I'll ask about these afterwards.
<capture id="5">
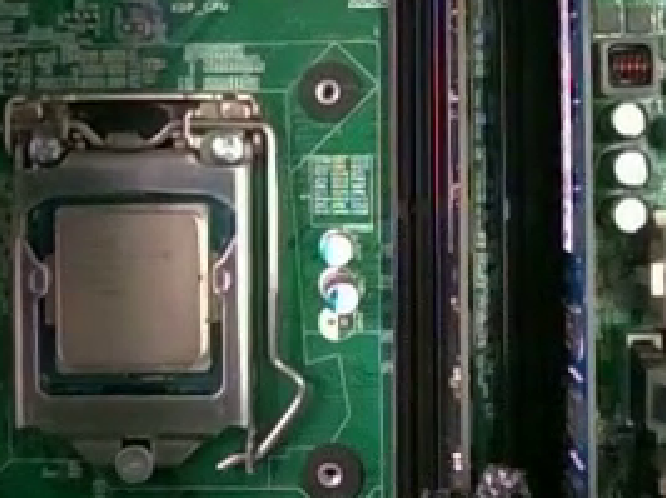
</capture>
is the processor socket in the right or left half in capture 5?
left
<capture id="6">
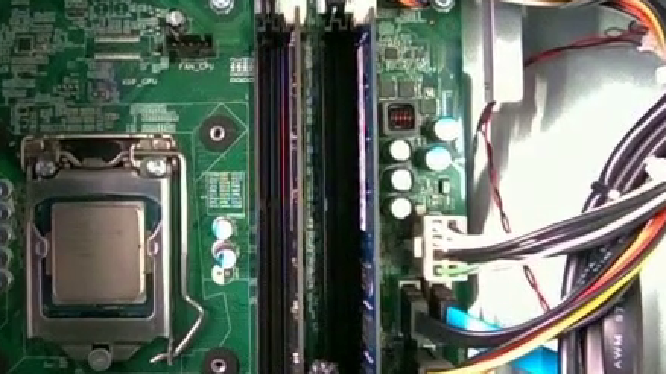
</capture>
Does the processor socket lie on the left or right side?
left
